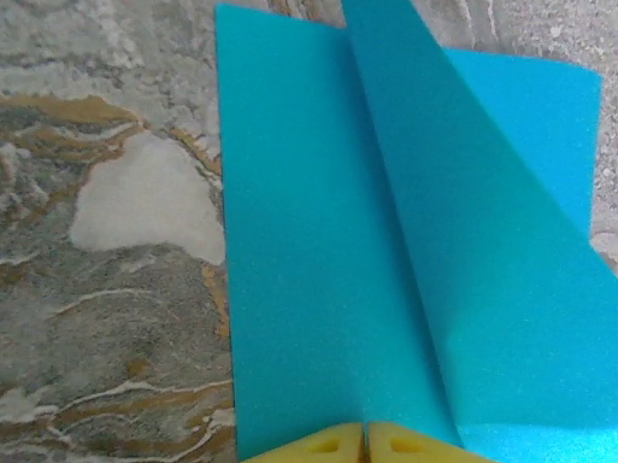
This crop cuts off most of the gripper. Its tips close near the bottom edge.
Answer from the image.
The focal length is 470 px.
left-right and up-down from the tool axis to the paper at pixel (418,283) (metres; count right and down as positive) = [0.01, -0.03]
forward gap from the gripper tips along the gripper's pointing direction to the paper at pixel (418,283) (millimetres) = 15
